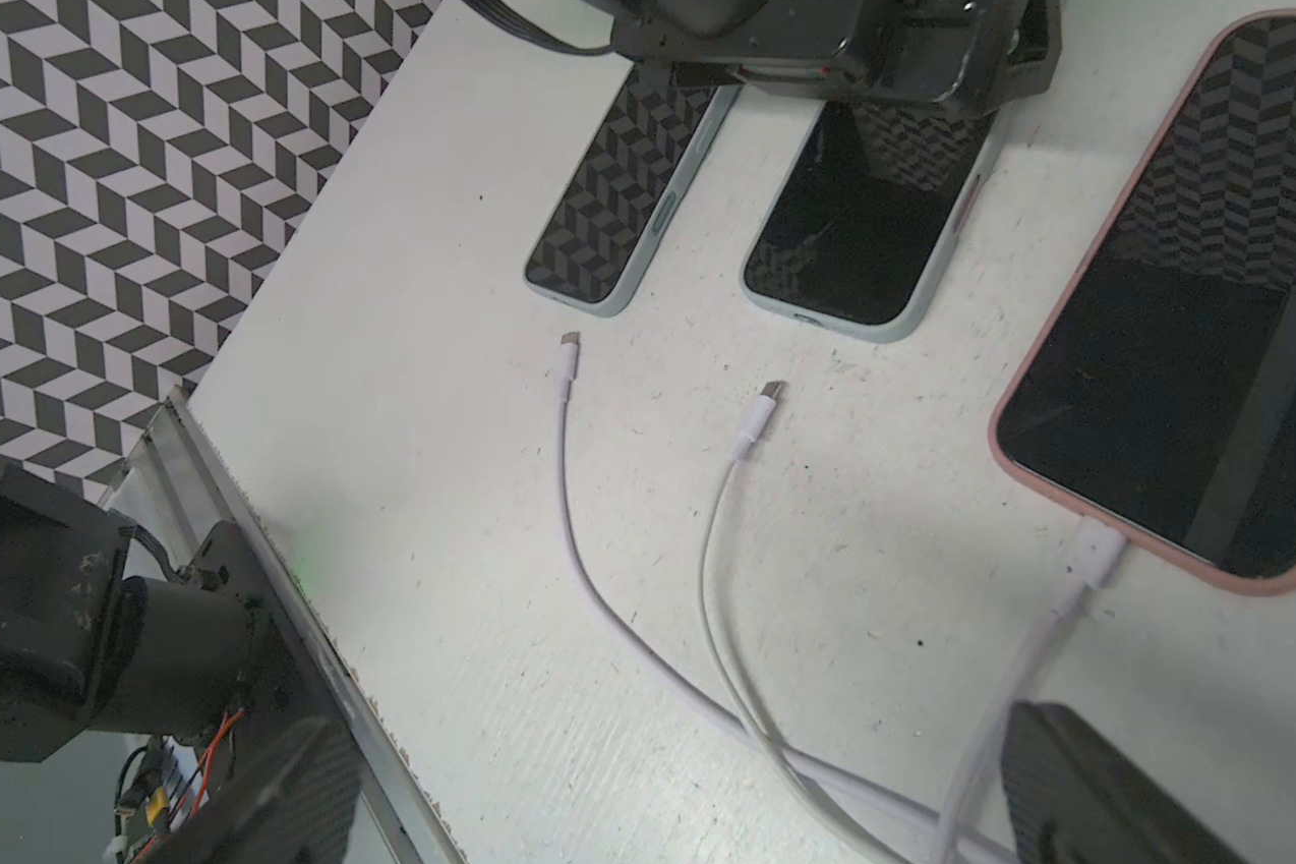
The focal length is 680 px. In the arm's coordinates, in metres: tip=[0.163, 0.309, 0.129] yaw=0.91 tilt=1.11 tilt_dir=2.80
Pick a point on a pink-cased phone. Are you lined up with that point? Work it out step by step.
Pink-cased phone: pixel (1271, 303)
Going straight down, the gripper lands at: (864, 766)
Error right in the picture ~ 0.122 m
Error up in the picture ~ 0.092 m
Picture right, in the arm's axes = (cos(yaw), sin(yaw)) = (cos(0.91), sin(0.91)) = (0.614, 0.790)
Picture up, in the arm's axes = (-sin(yaw), cos(yaw)) = (-0.790, 0.614)
Move = error right * picture right + error up * picture up = 0.122 * (0.614, 0.790) + 0.092 * (-0.790, 0.614) = (0.002, 0.153) m
Target = tip + move = (0.163, 0.309) + (0.002, 0.153) = (0.165, 0.462) m
Length of the move = sqrt(0.002**2 + 0.153**2) = 0.153 m
Lined up (within 0.02 m)? 0.153 >= 0.02, so no
